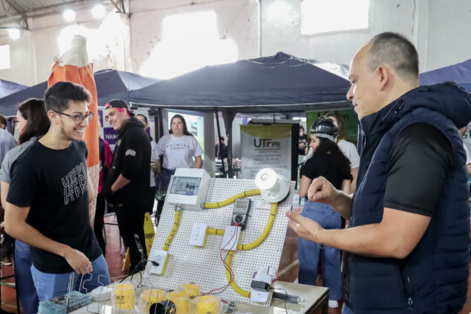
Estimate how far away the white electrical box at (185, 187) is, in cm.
209.0
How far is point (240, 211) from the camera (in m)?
1.954
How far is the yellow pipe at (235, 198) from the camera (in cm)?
201.6
